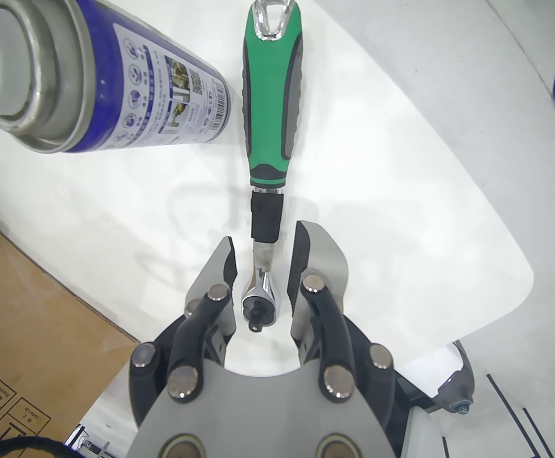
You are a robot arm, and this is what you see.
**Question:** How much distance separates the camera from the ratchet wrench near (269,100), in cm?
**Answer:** 9.9 centimeters

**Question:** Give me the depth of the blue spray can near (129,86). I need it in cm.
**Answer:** 5.8 centimeters

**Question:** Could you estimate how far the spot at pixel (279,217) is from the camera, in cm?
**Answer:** 13.9 centimeters

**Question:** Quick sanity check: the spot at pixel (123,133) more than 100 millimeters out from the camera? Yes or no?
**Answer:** no

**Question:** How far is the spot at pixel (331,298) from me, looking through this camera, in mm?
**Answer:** 80 millimeters

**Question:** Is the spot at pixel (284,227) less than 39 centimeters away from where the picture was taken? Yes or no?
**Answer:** yes

